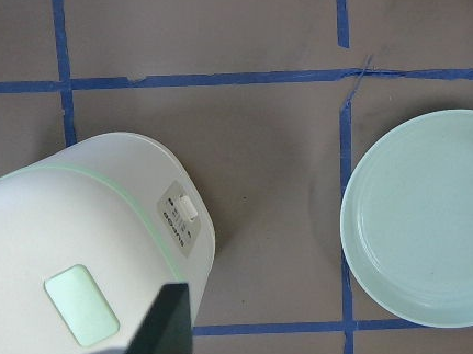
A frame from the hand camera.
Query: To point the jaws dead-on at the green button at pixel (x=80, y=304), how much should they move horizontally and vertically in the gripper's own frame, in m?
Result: It's 0.136 m to the left and 0.065 m down.
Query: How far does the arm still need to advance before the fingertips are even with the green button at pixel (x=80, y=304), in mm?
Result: Around 116 mm to go.
